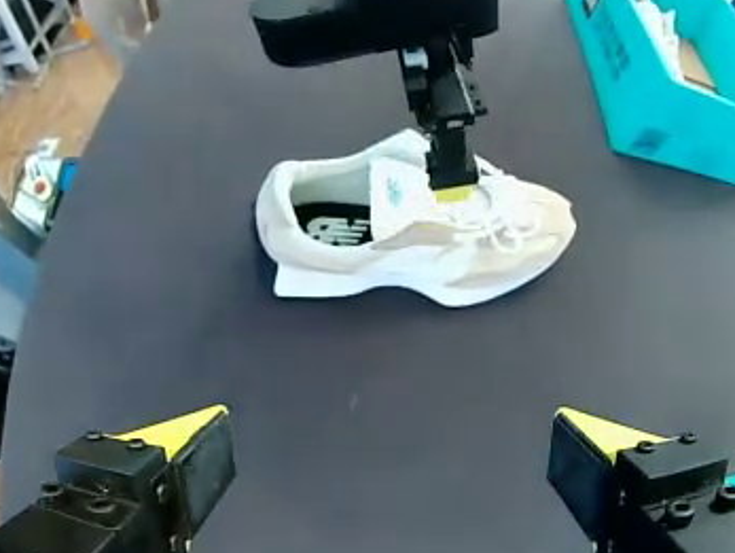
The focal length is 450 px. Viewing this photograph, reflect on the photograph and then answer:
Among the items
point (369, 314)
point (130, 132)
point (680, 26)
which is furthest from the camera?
point (680, 26)

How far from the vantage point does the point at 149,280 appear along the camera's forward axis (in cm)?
39.2

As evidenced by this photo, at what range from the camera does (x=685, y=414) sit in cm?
36.9

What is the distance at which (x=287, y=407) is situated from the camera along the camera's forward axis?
360 millimetres

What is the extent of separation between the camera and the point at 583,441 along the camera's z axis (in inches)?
3.48

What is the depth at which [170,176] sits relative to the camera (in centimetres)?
43.4

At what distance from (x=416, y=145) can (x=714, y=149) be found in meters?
0.43

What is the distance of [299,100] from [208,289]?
0.24 meters

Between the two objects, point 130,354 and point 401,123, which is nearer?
point 130,354

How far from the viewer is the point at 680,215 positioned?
18.14 inches

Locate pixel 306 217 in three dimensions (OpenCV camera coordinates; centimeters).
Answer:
(-5.2, -5.0, 37.4)

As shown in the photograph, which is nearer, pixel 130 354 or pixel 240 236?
pixel 130 354

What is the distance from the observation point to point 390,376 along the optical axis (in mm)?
376

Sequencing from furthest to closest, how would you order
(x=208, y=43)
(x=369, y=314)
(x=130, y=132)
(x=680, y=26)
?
(x=680, y=26), (x=208, y=43), (x=130, y=132), (x=369, y=314)

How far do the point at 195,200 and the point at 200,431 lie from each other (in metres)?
0.37

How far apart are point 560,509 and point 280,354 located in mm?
287

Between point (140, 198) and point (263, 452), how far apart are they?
0.28m

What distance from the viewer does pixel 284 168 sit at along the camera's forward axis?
0.32 m

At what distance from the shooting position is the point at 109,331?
370mm

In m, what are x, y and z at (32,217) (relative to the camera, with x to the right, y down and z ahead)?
(-0.802, -0.128, 0.838)

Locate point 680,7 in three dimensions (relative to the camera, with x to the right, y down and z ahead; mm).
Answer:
(570, -489, 553)

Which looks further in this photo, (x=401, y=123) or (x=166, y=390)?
(x=401, y=123)

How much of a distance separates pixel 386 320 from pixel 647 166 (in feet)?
1.31
